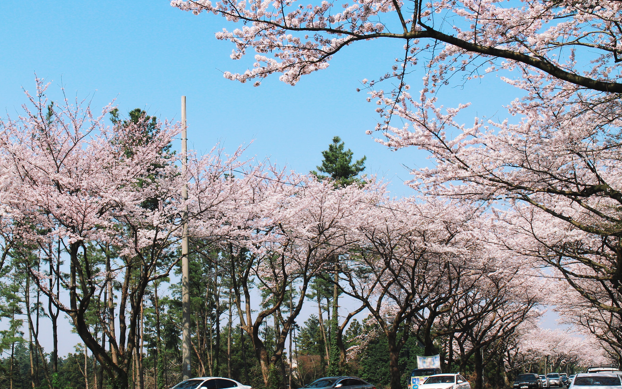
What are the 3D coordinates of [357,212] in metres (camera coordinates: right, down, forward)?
(2.37, 0.95, 28.49)

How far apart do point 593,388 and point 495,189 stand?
6152 millimetres

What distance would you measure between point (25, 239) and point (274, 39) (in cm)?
1560

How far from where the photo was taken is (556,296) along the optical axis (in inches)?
1755

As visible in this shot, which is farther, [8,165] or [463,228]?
[463,228]

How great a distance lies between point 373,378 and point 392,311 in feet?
104

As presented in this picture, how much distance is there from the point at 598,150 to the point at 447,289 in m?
28.3

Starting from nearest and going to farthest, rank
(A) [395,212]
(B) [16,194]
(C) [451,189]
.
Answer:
(C) [451,189], (B) [16,194], (A) [395,212]

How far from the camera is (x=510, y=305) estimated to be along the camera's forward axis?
52.1 meters

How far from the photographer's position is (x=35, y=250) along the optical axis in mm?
27456

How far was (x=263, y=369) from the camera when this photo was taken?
2570 centimetres

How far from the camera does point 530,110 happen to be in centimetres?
1351

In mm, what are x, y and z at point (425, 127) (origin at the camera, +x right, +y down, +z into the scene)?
(2906, -1702, 14253)

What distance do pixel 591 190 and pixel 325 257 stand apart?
712 inches

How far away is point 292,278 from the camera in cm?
3133

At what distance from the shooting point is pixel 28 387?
7589 centimetres

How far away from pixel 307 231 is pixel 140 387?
22.0 m

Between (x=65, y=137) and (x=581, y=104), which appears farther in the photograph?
(x=65, y=137)

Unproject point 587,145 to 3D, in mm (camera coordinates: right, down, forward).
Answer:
(6920, -1226, 14191)

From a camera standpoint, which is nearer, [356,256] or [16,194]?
[16,194]

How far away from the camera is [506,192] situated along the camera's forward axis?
13.2 meters

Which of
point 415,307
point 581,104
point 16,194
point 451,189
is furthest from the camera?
point 415,307

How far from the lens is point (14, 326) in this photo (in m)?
48.3
